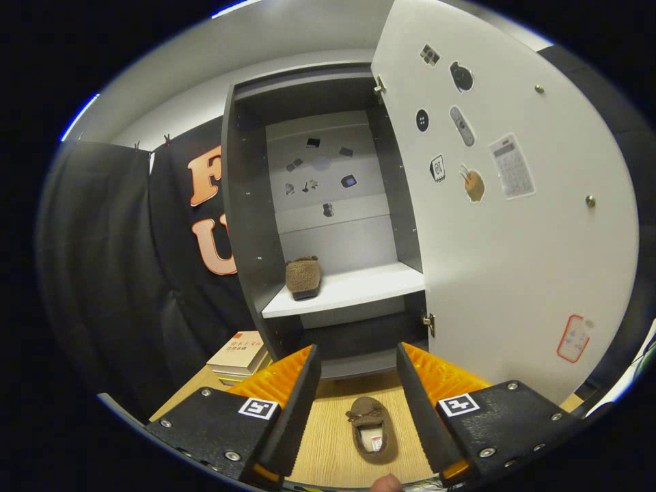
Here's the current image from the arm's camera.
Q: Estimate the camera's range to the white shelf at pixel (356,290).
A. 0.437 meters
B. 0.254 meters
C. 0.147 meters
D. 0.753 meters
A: A.
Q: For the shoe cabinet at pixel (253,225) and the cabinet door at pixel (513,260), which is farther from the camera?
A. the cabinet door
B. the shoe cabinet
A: B.
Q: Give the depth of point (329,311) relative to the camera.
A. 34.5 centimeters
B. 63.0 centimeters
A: B.
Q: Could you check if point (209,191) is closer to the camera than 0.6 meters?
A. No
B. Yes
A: A.
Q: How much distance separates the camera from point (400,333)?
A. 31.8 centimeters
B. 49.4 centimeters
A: B.
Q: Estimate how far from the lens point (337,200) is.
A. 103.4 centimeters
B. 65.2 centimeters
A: B.
